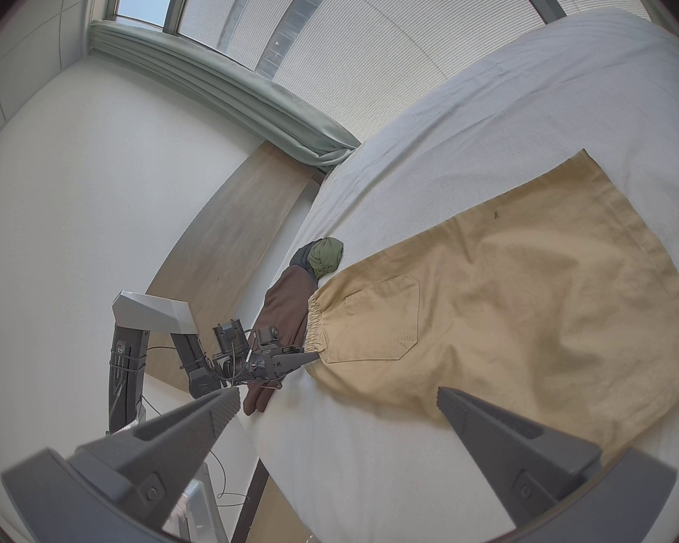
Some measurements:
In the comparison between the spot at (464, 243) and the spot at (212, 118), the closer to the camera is the spot at (464, 243).
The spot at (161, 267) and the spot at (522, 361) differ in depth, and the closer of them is the spot at (522, 361).
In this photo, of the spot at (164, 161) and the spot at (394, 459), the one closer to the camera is the spot at (394, 459).
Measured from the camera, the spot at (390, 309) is 28.4 cm away.
